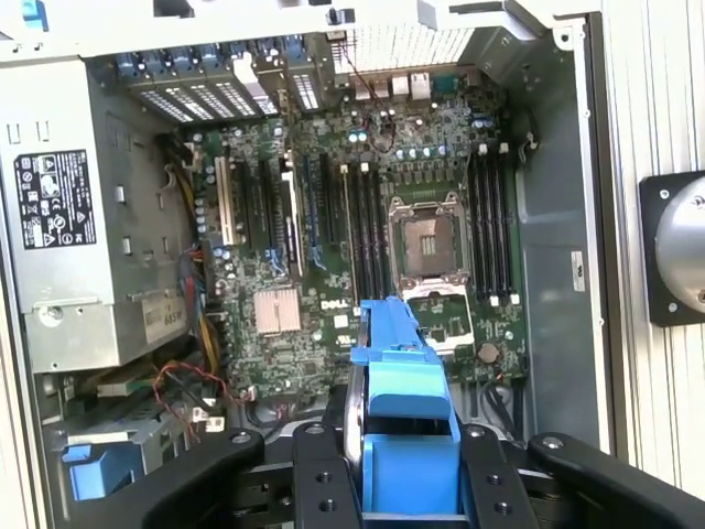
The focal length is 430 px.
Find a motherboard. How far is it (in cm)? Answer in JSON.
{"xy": [376, 197], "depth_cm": 43.3}
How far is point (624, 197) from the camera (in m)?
0.458
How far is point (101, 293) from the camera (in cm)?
29.7
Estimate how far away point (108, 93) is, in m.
0.309
